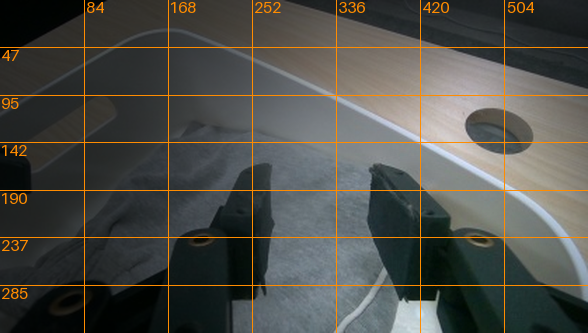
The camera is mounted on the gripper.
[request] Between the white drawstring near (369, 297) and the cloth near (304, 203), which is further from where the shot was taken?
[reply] the cloth
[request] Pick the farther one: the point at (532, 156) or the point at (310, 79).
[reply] the point at (310, 79)
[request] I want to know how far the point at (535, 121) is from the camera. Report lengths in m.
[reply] 0.250 m
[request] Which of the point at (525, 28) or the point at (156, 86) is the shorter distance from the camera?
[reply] the point at (156, 86)
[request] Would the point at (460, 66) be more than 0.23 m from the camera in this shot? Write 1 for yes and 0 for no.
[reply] 1
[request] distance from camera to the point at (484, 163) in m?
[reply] 0.233 m
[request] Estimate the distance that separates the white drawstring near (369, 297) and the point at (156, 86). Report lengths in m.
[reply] 0.211 m
